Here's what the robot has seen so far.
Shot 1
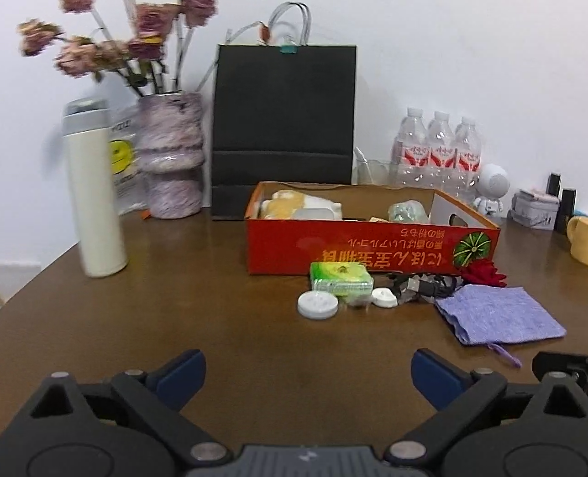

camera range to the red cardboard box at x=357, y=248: 397 mm
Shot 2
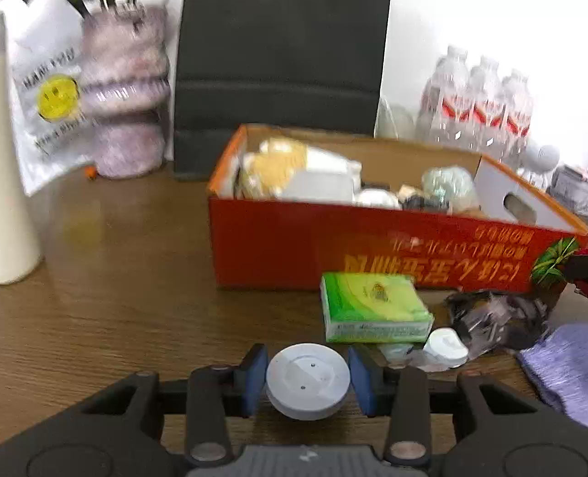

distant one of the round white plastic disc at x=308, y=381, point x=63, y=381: Point x=63, y=381
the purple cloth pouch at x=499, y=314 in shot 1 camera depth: 301 mm
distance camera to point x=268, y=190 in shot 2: 328 mm
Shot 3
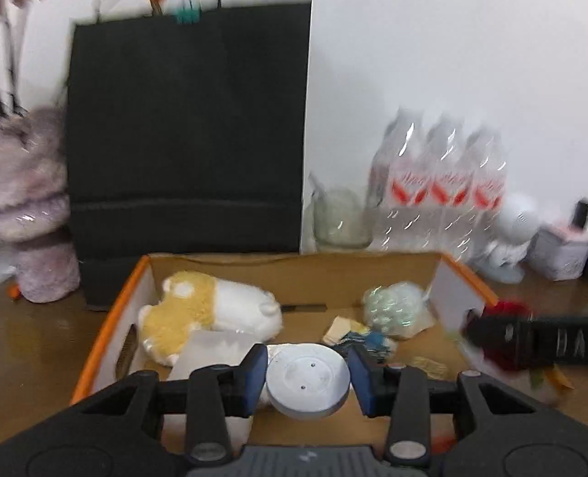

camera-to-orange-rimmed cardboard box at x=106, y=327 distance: 219 mm
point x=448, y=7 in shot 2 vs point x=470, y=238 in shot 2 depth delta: 193 mm
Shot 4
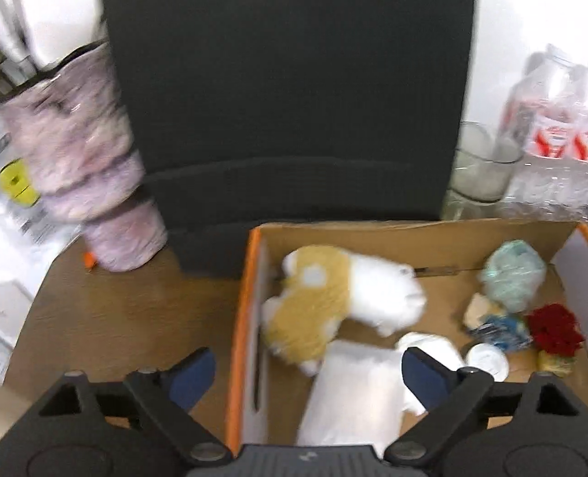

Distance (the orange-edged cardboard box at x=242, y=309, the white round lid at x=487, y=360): 203 mm
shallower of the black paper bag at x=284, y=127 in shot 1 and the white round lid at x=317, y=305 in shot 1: The white round lid
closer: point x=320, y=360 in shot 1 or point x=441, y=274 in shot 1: Point x=320, y=360 in shot 1
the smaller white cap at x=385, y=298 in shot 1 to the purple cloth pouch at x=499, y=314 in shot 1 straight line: 126 mm
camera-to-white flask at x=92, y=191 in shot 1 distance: 365 mm
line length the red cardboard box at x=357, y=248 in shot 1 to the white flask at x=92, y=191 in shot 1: 332 mm
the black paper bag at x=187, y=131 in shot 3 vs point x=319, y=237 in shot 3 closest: The black paper bag at x=187, y=131 in shot 3
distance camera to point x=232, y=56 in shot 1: 542 mm
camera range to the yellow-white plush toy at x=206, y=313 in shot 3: 292 mm
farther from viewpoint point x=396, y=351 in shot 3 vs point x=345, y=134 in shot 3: Point x=345, y=134 in shot 3
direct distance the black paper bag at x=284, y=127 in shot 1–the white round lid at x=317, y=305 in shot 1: 364 mm
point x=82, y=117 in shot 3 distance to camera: 283 mm
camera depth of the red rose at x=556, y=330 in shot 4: 228 mm
